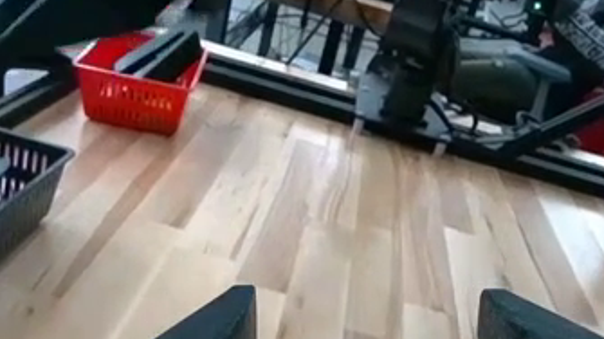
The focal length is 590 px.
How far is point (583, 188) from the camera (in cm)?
76.1
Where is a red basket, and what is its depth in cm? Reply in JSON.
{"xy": [127, 101], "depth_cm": 57.2}
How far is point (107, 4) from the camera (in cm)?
30.6
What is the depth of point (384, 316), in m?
0.43
